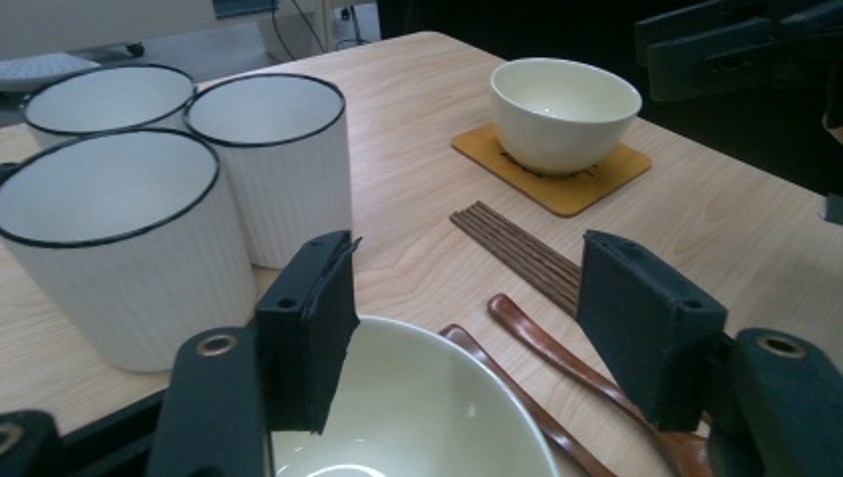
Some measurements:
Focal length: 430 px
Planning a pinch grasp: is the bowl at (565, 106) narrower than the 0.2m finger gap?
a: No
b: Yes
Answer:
b
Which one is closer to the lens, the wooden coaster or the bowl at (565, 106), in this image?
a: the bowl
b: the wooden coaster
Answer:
b
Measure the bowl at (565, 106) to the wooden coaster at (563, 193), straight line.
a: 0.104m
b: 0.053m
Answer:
a
